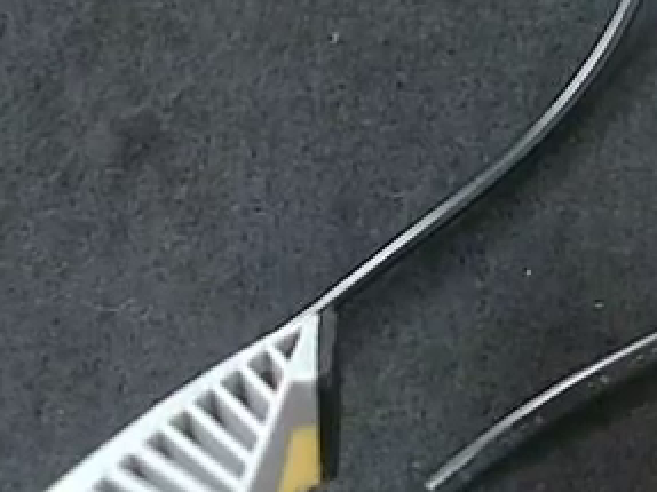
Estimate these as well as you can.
distance camera the spot at pixel (x=527, y=445)
Options: 47.5 centimetres | 15.7 centimetres | 82.7 centimetres | 27.3 centimetres
15.7 centimetres
distance the spot at pixel (x=154, y=257) and the spot at pixel (x=397, y=312)
Options: 42.8 centimetres | 9.5 centimetres | 20.2 centimetres | 4.5 centimetres
4.5 centimetres
From the camera, how far is the spot at pixel (x=198, y=239)?
Options: 11.3 centimetres | 18.2 centimetres | 7.0 centimetres
18.2 centimetres
the depth at the spot at pixel (x=397, y=312)?
Options: 9.0 centimetres | 58.3 centimetres | 16.8 centimetres | 31.3 centimetres
16.8 centimetres
